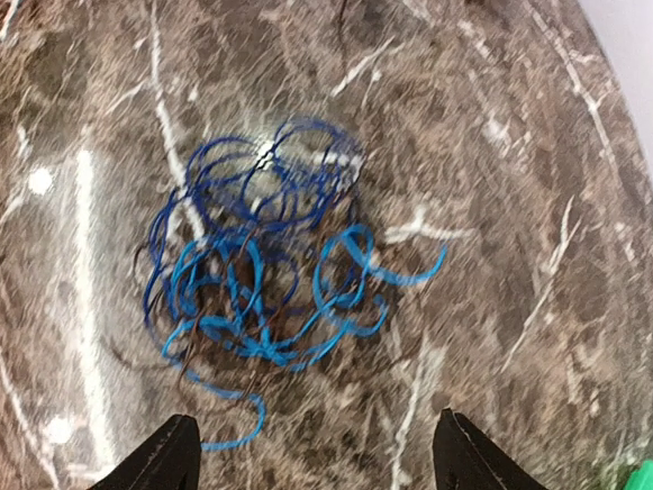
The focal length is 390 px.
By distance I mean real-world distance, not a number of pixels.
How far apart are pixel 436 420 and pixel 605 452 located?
0.679 ft

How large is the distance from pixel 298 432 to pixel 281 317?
7.4 centimetres

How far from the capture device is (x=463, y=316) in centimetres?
25.7

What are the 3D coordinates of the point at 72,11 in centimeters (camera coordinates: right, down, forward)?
(-21.8, -20.1, 23.9)

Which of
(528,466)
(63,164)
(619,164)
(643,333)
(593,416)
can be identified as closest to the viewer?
(63,164)

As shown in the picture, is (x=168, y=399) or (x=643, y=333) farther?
(x=643, y=333)

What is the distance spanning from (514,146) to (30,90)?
39.8cm

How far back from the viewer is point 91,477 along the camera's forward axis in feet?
0.615

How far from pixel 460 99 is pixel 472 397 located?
0.765 ft

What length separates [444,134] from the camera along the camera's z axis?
0.281 metres

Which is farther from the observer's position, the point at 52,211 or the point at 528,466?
the point at 528,466

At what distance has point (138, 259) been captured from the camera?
0.726 feet

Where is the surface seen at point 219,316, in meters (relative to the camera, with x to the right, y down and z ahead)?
(-0.065, 0.043, 0.225)

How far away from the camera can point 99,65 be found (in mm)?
237

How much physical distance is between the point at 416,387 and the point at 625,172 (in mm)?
327

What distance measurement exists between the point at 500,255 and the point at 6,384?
368 mm

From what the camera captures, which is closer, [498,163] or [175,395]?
[175,395]

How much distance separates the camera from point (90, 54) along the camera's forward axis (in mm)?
237

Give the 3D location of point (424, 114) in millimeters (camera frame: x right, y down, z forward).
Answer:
(76, -101, 281)

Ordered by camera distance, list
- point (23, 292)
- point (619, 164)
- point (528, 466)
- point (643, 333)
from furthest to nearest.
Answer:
point (619, 164) → point (643, 333) → point (528, 466) → point (23, 292)

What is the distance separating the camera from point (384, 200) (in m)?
0.261

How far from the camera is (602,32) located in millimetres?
388

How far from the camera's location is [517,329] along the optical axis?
0.265 meters
